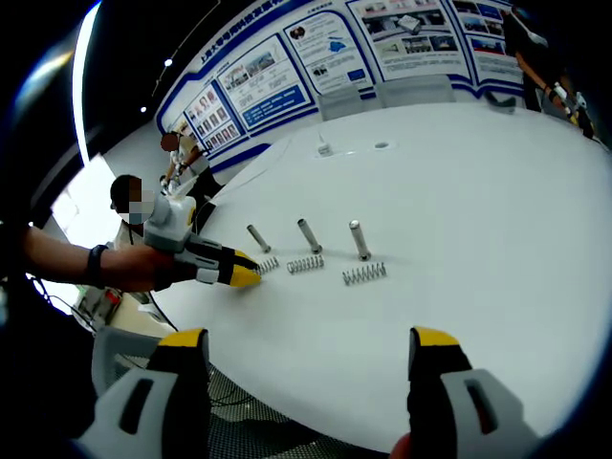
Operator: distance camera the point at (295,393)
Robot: It's roughly 6.2 in from the lens.
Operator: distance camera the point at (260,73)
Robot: It's roughly 71.5 in from the lens.
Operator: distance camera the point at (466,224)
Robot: It's roughly 8.4 in from the lens.
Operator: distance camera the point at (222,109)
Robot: It's roughly 94.5 in from the lens.
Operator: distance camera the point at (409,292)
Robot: It's roughly 7.6 in from the lens.
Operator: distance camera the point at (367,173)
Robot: It's roughly 16.1 in from the lens.
